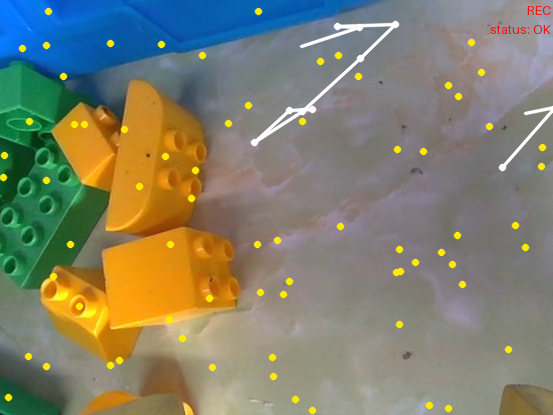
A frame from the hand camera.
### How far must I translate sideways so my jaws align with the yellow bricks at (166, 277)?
6.4 cm to the left

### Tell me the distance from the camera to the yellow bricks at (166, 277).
17.0 cm

